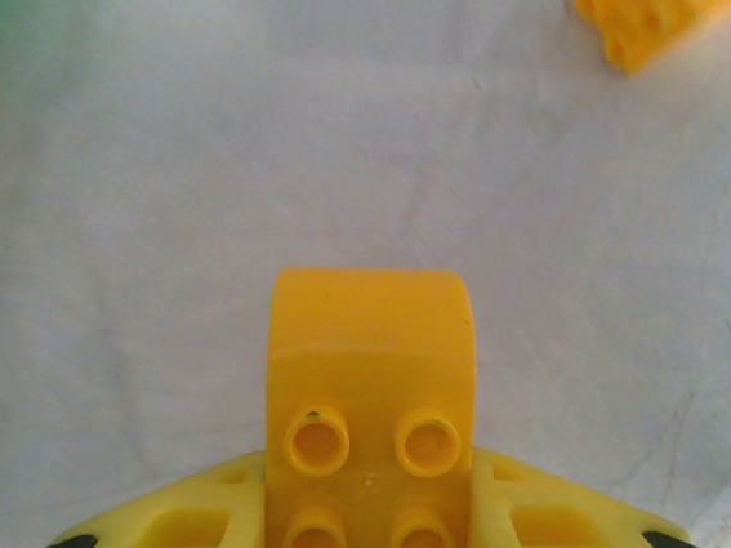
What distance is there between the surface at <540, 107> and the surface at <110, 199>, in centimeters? 12.9
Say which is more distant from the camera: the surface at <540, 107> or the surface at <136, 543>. surface at <540, 107>
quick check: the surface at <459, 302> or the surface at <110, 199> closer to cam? surface at <459, 302>
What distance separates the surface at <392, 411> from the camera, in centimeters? 7.3
